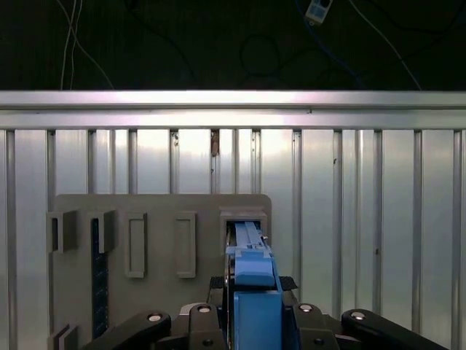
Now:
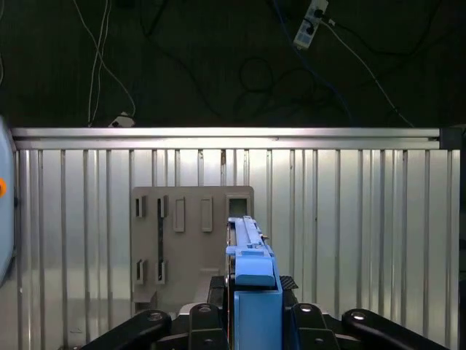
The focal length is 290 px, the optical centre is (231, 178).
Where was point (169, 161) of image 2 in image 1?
[118, 150]
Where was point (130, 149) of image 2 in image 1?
[49, 130]
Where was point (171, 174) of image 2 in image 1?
[122, 174]
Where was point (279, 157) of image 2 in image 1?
[314, 143]
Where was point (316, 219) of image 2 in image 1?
[379, 252]
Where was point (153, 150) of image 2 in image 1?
[89, 131]
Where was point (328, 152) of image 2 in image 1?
[400, 135]
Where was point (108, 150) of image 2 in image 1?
[9, 131]
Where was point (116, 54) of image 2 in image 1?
[92, 31]
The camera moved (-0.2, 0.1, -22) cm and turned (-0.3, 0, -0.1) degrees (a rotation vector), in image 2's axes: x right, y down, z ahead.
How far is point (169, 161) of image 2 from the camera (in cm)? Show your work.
Same point in image 1: (118, 150)
Lens distortion: small
With the camera's turn undone = (118, 150) rotated by (0.3, 0, 0.1) degrees = (118, 148)
Shift in x = 118 − 169 = -51 px
Pixels from centre = 118 − 231 = -113 px
Depth = (focal length × move right − pixels from centre × move ahead) / shift = (290 × (-0.2) − (-113) × (-22)) / (-51) = (-58 − 2486) / (-51) = -2544 / (-51) = 49.9 cm
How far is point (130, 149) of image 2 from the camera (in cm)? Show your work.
Same point in image 1: (49, 130)
Lens distortion: small
With the camera's turn undone = (49, 130) rotated by (0.3, 0, 0.1) degrees = (49, 128)
Shift in x = 49 − 130 = -81 px
Pixels from centre = 49 − 231 = -182 px
Depth = (focal length × move right − pixels from centre × move ahead) / shift = (290 × (-0.2) − (-182) × (-22)) / (-81) = (-58 − 4004) / (-81) = -4062 / (-81) = 50.1 cm
